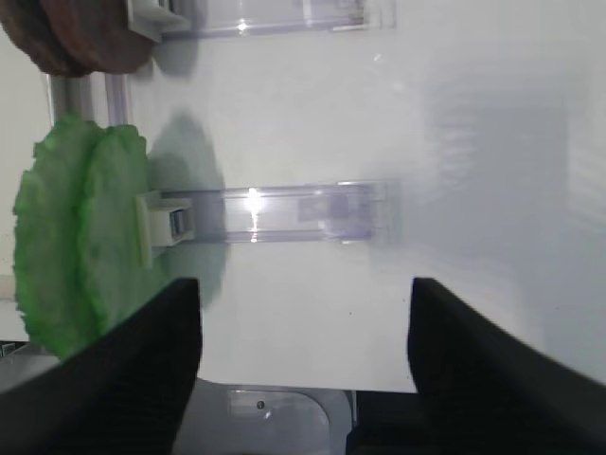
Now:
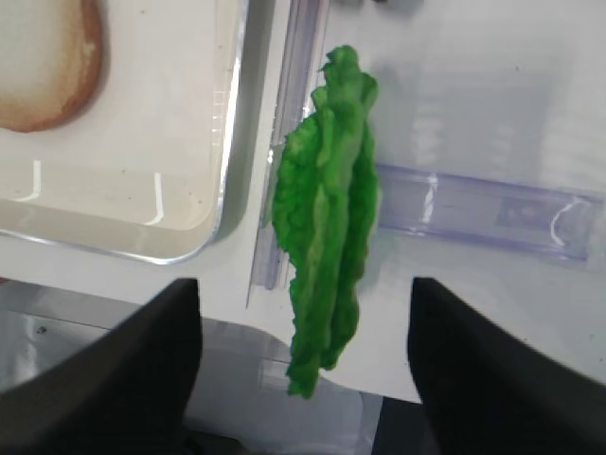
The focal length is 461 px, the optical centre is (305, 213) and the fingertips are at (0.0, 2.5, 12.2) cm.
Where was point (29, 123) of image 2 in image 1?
out of view
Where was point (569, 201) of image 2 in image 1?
[347, 191]
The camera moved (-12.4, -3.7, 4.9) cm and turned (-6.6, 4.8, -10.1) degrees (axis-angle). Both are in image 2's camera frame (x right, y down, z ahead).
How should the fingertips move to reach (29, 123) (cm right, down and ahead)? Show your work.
In image 1: out of view, so can't triangulate
Estimated depth ≈ 23.3 cm
Right of the camera ≈ -13.8 cm
Down from the camera ≈ -4.5 cm
Offset = (right, down, depth) − fingertips = (-13.8, -4.5, 23.3) − (0.0, 2.5, 12.2) = (-13.8, -7.0, 11.1) cm
Between the fingers? no
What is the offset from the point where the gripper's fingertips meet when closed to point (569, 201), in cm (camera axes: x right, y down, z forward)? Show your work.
In image 1: (347, 191)
Lens distortion: small
With the camera's turn undone = (347, 191) rotated by (6.6, -4.8, 10.1) degrees = (317, 142)
Shift in x = 317 − 569 = -252 px
Pixels from centre = 317 − 305 = 12 px
Depth = (focal length × move right − pixels from centre × move ahead) / shift = (461 × (-12.4) − 12 × 4.9) / (-252) = (-5716.4 − 58.8) / (-252) = -5775.2 / (-252) = 22.9 cm
Right of the camera = (x − centre x) × depth / focal length = (569 − 305) × 22.9 / 461 = 13.1 cm
Down from the camera = (y − centre y) × depth / focal length = (201 − 213) × 22.9 / 461 = -0.6 cm
Offset = (right, down, depth) − fingertips = (13.1, -0.6, 22.9) − (0.0, 2.5, 12.2) = (13.1, -3.1, 10.7) cm
Between the fingers? no
